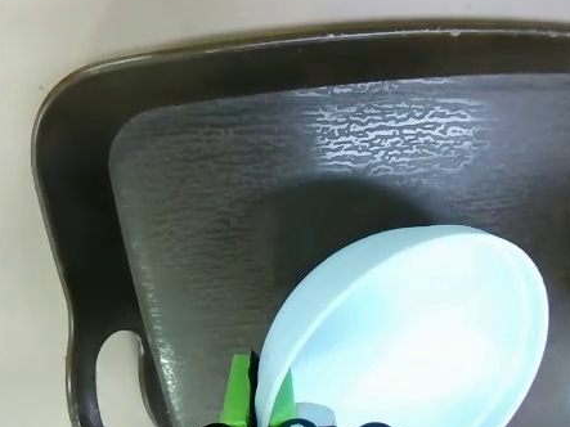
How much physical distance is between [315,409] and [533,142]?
0.470ft

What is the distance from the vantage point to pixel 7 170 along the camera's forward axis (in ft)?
0.529

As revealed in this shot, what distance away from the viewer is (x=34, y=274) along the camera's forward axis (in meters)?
0.176

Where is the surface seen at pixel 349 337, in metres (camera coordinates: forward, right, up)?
(0.158, 0.023, -0.043)

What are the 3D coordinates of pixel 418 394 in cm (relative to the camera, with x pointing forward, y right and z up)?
(16.7, 5.3, -6.9)

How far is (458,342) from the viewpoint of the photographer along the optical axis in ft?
0.530

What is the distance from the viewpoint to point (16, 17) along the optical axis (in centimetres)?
14.3

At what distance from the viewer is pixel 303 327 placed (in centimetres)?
11.4

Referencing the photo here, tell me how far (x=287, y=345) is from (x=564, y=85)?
16.0 cm

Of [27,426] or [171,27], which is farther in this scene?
[27,426]

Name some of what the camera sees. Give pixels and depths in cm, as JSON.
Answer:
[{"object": "tray", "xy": [219, 181], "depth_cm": 17.0}, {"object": "bowl", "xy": [412, 336], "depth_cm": 16.1}]

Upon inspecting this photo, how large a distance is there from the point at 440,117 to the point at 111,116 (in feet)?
0.398

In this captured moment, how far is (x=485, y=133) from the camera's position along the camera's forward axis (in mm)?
175

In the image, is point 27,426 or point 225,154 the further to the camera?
point 27,426

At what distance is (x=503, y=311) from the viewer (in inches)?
6.00

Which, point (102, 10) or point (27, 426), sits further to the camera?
point (27, 426)

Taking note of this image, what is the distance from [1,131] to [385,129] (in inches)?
5.81

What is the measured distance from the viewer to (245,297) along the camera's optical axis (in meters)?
0.187
